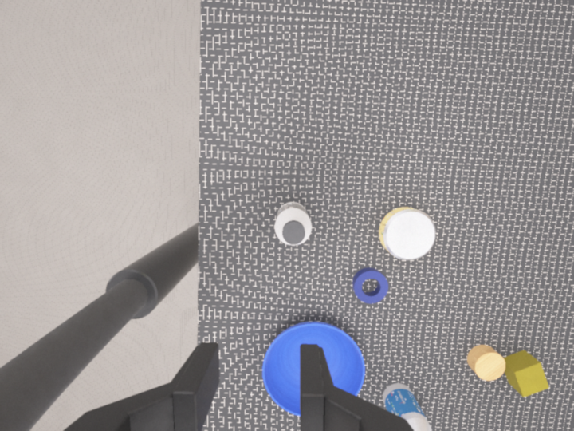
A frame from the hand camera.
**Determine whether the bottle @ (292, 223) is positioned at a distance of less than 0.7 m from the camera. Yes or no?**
yes

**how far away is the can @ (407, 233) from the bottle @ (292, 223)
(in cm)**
21.5 cm

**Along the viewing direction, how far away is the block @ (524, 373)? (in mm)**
559 mm

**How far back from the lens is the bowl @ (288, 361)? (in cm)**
59.5 cm

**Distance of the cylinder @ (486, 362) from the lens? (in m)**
0.572 m

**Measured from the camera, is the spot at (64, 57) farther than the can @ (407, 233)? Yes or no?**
yes

